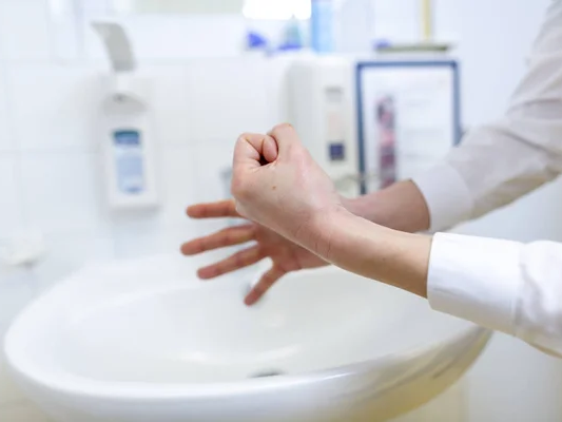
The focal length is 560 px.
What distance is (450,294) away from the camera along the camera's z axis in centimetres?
42

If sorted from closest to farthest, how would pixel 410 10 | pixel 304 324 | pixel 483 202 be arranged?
pixel 483 202, pixel 304 324, pixel 410 10

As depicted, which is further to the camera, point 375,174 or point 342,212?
point 375,174

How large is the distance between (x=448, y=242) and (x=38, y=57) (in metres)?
0.71

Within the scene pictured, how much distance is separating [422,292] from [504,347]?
0.78 m

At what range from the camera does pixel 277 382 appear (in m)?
0.47

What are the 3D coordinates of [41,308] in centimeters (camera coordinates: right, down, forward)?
(-30, 12, 71)

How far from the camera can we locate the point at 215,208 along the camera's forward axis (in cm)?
68

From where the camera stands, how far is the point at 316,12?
3.19 feet

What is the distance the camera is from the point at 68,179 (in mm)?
886

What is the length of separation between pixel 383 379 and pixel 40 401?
310 millimetres

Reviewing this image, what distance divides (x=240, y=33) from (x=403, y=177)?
375mm

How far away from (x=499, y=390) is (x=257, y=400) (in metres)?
0.82

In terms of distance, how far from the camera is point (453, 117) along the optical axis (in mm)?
992

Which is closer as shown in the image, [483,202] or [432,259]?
[432,259]

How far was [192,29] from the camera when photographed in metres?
0.92

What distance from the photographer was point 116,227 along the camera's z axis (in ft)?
3.00

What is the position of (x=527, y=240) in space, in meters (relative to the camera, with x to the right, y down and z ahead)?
(0.48, 0.06, 1.08)

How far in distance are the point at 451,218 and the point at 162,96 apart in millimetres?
493

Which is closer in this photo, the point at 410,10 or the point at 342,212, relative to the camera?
the point at 342,212

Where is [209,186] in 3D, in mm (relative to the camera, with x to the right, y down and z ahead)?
(-120, -42, 939)

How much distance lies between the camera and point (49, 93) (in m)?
0.86

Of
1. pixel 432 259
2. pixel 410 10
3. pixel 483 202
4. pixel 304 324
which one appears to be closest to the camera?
pixel 432 259
